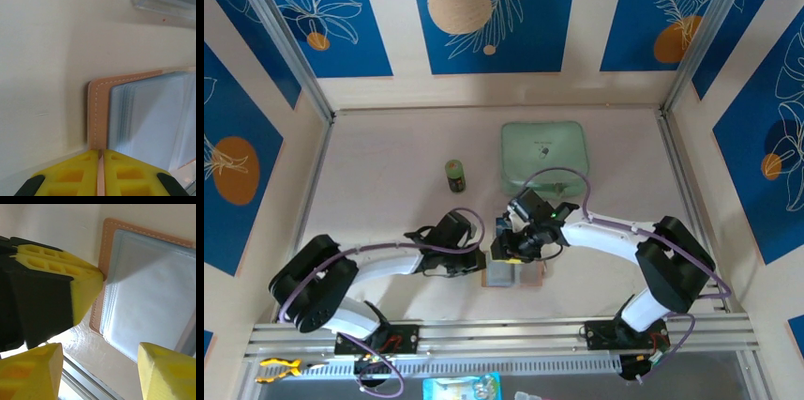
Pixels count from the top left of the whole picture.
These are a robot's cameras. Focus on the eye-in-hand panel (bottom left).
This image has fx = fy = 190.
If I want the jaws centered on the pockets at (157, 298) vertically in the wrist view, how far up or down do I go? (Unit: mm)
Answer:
up by 12 mm
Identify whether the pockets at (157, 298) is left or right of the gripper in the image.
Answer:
right
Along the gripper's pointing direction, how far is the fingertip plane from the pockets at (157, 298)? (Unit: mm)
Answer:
31 mm
